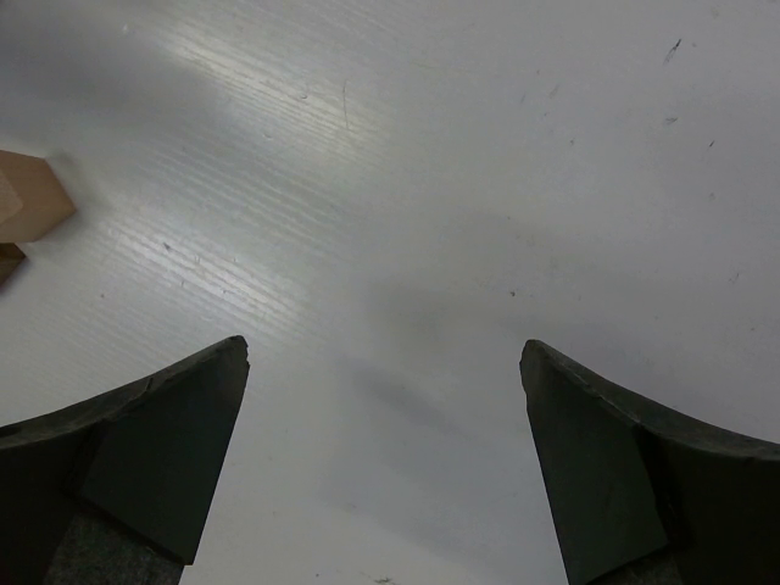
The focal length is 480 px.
If the tan block at column 12, row 256 were slid straight up to the top edge of the photo, would it still be in the left half?
[A] no [B] yes
Answer: B
Would turning the camera to the right make the tan cube at column 37, row 204 drift toward the edge of the frame?
[A] no [B] yes
Answer: B
If you pull the tan block at column 12, row 256 toward the centre of the photo, on which side of it are you, left or right?
[A] left [B] right
Answer: B
